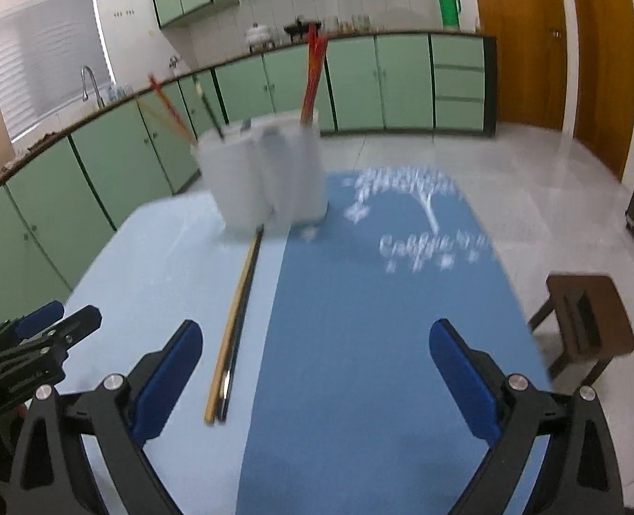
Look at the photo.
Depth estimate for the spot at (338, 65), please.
~164.6 centimeters
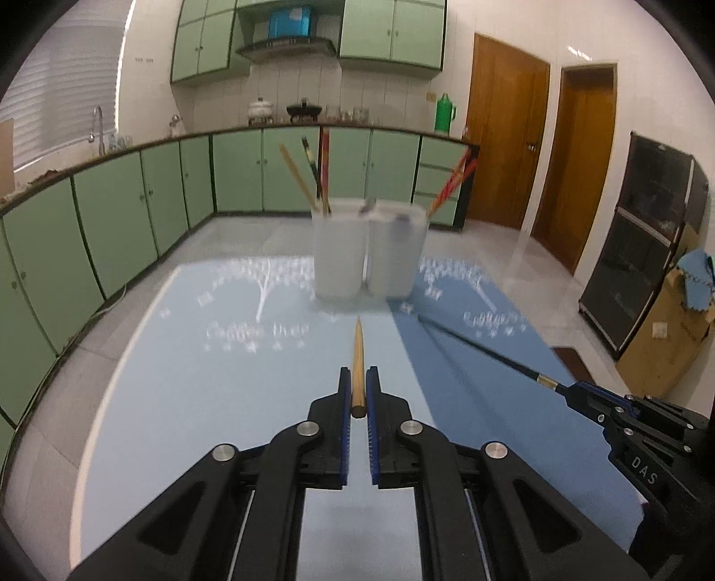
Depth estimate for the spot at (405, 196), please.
~199.4 centimeters
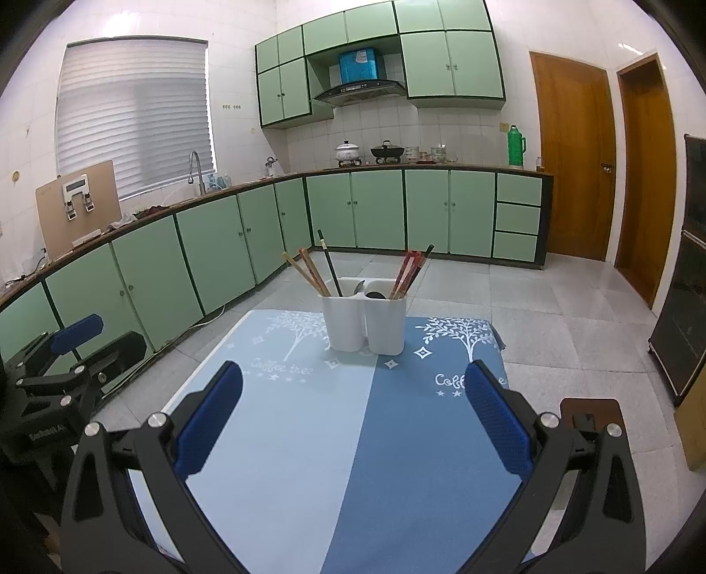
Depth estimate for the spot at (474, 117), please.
~193.3 centimeters
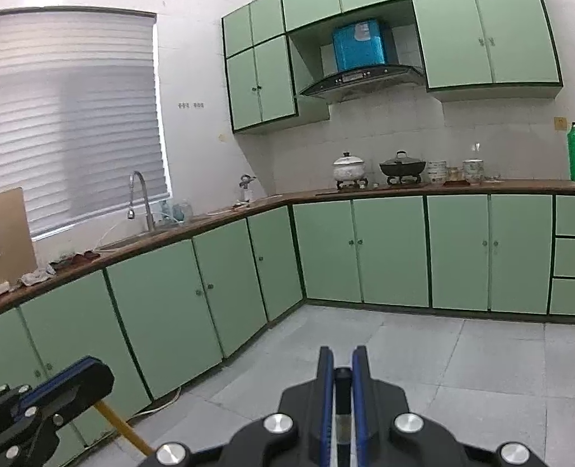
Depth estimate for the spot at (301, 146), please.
~283.8 centimeters
